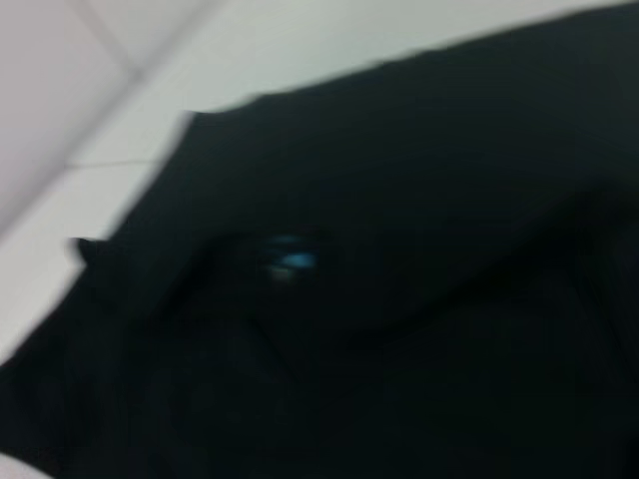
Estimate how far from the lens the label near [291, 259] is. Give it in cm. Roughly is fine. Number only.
43
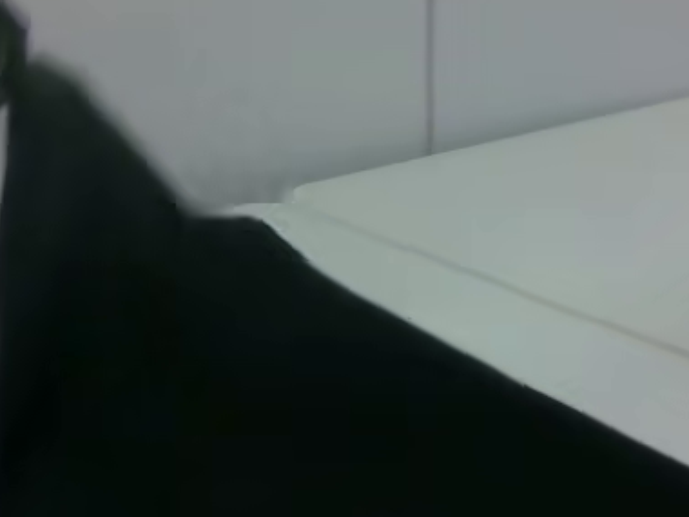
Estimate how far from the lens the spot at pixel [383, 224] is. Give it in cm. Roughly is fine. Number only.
80
